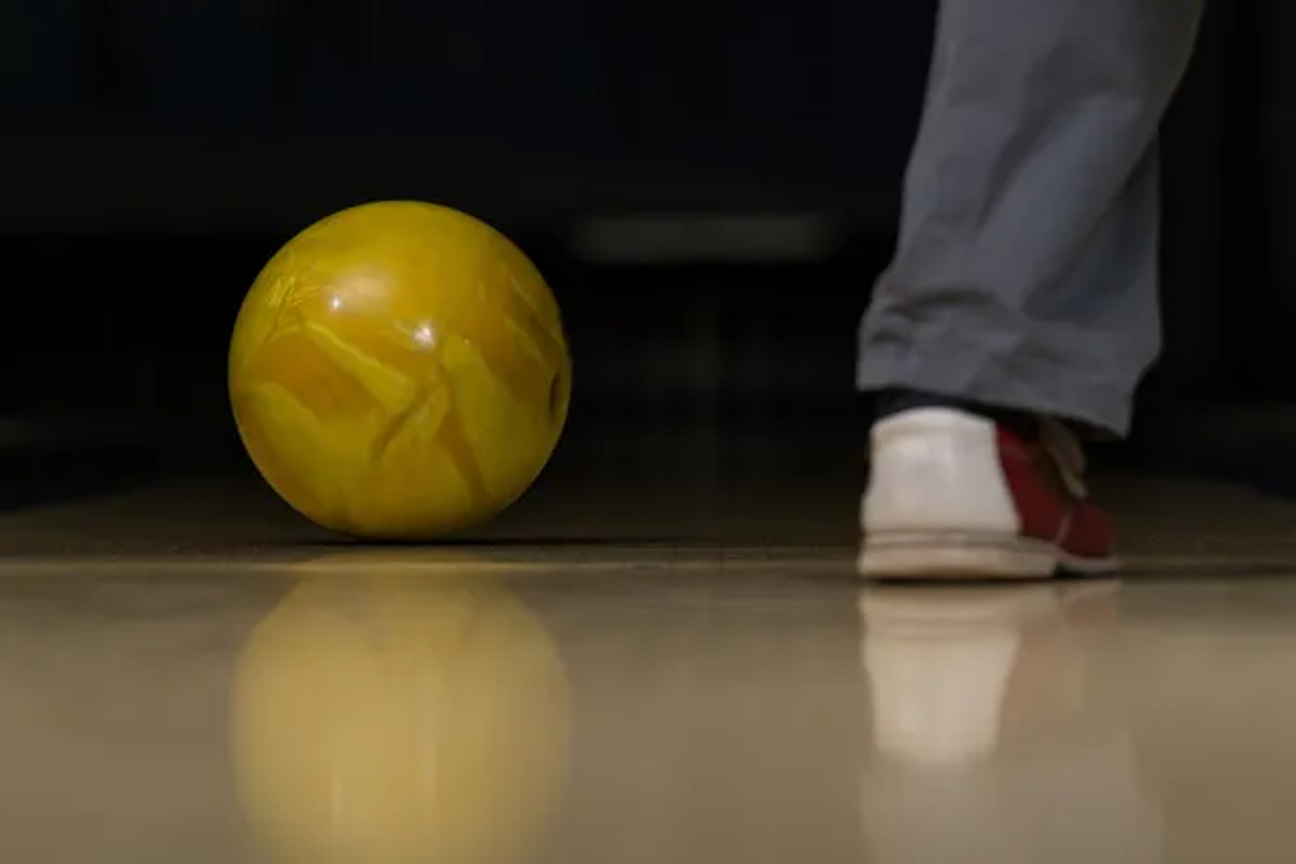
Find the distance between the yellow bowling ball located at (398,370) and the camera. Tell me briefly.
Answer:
Depth: 1.94 metres.
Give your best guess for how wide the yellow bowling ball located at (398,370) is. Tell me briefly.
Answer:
It's about 0.22 metres across.
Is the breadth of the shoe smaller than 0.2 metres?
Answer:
yes
